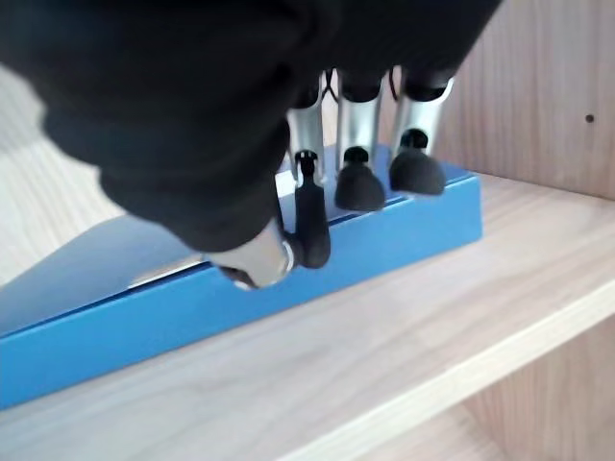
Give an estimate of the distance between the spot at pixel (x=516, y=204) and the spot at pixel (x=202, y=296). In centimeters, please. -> Roughly 20.2 cm in a straight line.
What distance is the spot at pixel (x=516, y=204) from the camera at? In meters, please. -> Roughly 0.198 m from the viewpoint.
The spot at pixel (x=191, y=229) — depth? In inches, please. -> It's about 2.8 in away.
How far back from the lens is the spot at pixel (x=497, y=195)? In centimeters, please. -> The depth is 21.5 cm.
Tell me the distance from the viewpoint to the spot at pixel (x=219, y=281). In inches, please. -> The spot at pixel (x=219, y=281) sits about 6.2 in away.
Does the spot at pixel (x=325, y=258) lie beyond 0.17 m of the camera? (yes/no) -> no
